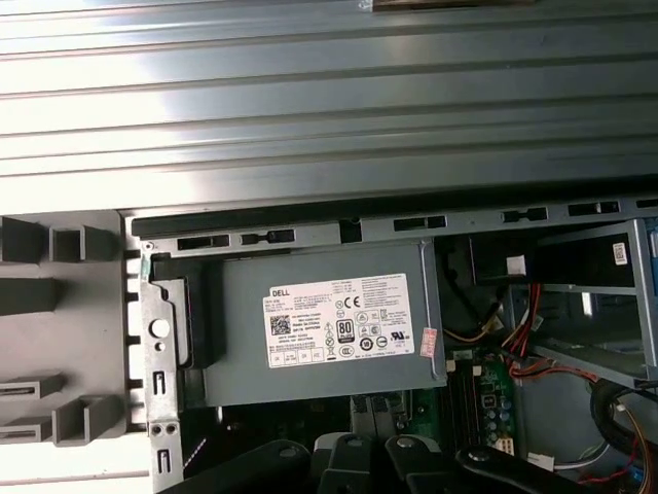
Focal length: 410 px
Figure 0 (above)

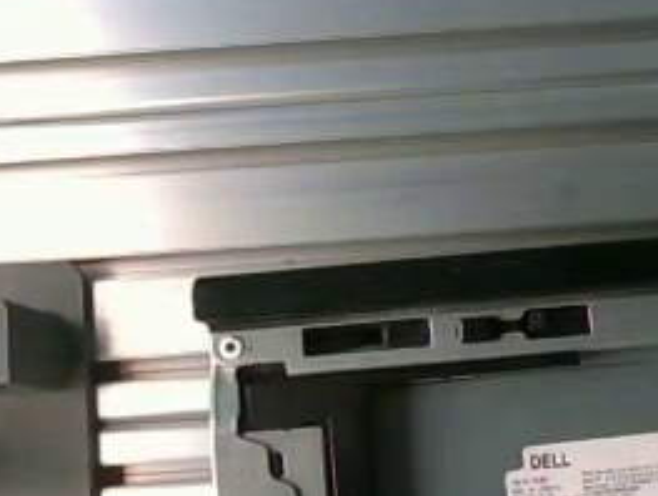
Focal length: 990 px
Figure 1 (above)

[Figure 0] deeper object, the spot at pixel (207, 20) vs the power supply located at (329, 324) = spot at pixel (207, 20)
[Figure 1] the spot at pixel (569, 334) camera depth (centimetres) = 20.2
